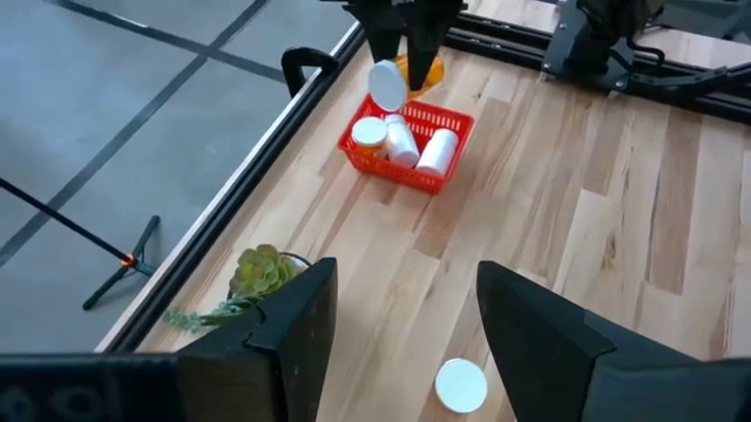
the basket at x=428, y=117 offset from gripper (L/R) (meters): right by 0.058
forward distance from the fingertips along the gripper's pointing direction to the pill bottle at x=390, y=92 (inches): 10.6
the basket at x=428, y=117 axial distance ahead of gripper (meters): 0.440
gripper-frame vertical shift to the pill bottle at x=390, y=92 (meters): up by 0.042
